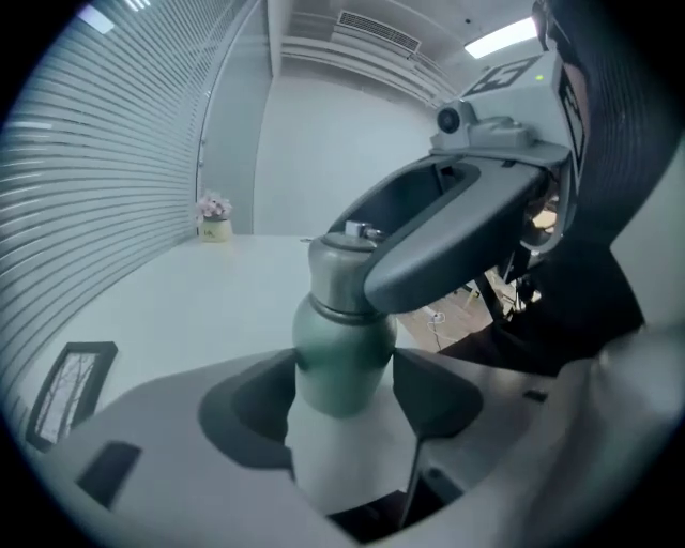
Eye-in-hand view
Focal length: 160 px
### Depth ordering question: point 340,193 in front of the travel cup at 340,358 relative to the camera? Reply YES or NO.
NO

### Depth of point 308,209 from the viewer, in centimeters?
168.5

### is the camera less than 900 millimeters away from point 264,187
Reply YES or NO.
NO

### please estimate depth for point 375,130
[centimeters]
161.9

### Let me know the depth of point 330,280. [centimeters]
6.6

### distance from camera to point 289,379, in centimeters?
7.8

